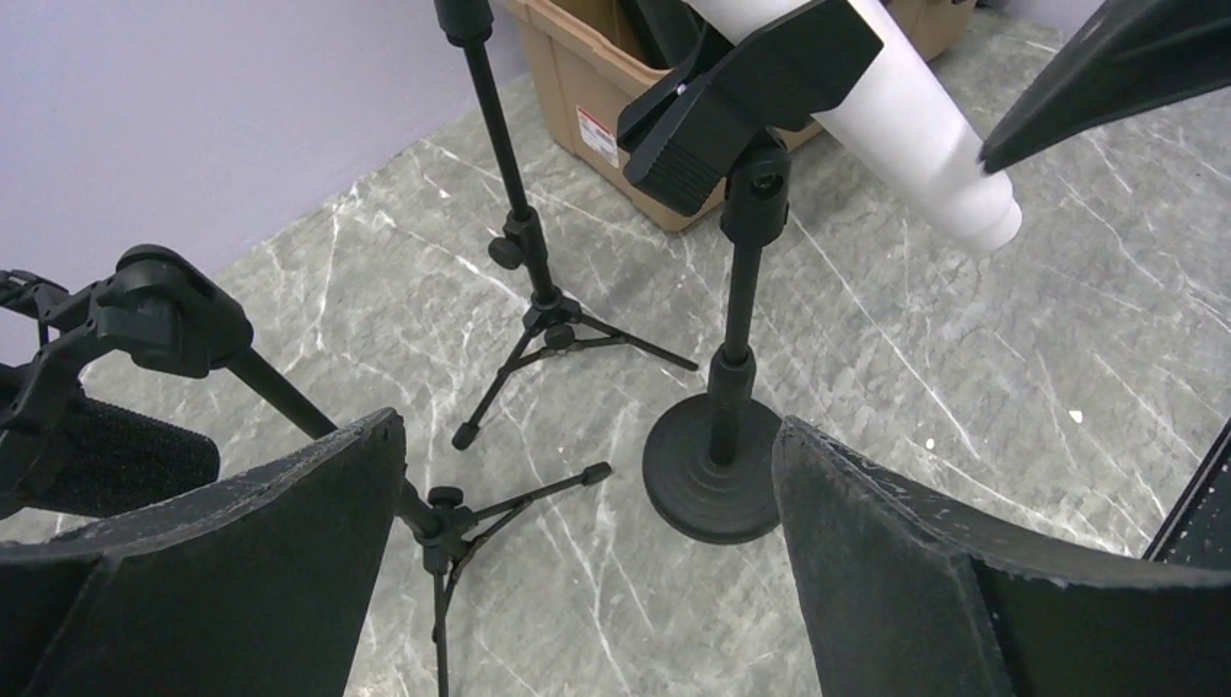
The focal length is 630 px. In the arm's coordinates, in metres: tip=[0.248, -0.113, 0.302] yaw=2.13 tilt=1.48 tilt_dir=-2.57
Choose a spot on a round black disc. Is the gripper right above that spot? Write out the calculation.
Round black disc: at (716, 501)
Where the gripper would land: (655, 639)
Gap right in the picture ≈ 0.044 m
Gap up in the picture ≈ 0.083 m
Picture right, in the arm's axes = (cos(yaw), sin(yaw)) = (cos(2.13), sin(2.13)) = (-0.531, 0.848)
Picture up, in the arm's axes = (-sin(yaw), cos(yaw)) = (-0.848, -0.531)
Move = gap right × picture right + gap up × picture up = 0.044 × (-0.531, 0.848) + 0.083 × (-0.848, -0.531) = (-0.094, -0.007) m
Target = tip + move = (0.248, -0.113) + (-0.094, -0.007) = (0.154, -0.120) m
Length of the move = √((-0.094)² + (-0.007)²) = 0.094 m
Lined up (within 0.02 m)? 0.094 ≥ 0.02, so no
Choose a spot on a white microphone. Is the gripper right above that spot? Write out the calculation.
White microphone: at (899, 124)
Where the gripper would land: (655, 639)
Gap right in the picture ≈ 0.094 m
Gap up in the picture ≈ 0.097 m
Picture right, in the arm's axes = (cos(yaw), sin(yaw)) = (cos(2.13), sin(2.13)) = (-0.531, 0.848)
Picture up, in the arm's axes = (-sin(yaw), cos(yaw)) = (-0.848, -0.531)
Move = gap right × picture right + gap up × picture up = 0.094 × (-0.531, 0.848) + 0.097 × (-0.848, -0.531) = (-0.132, 0.028) m
Target = tip + move = (0.248, -0.113) + (-0.132, 0.028) = (0.116, -0.085) m
Length of the move = √((-0.132)² + 0.028²) = 0.135 m
Lined up (within 0.02 m)? 0.135 ≥ 0.02, so no
